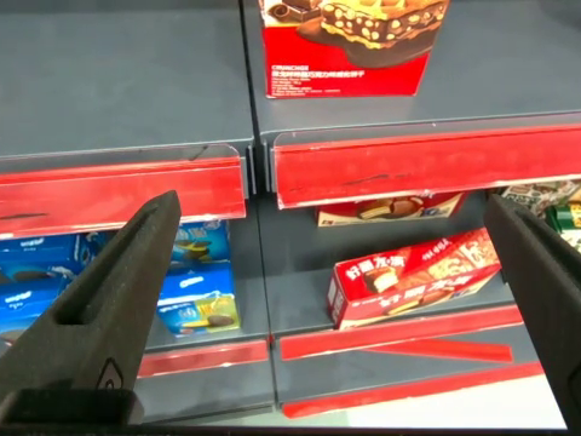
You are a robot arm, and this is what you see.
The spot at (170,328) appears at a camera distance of fifty-three centimetres.
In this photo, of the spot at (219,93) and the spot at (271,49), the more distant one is the spot at (219,93).
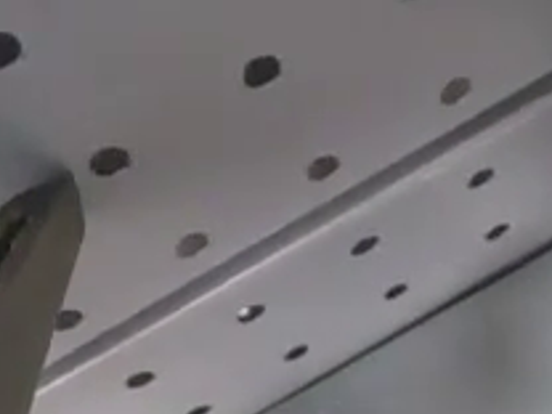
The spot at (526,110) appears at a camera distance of fifteen centimetres.
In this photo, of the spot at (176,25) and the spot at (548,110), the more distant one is the spot at (548,110).
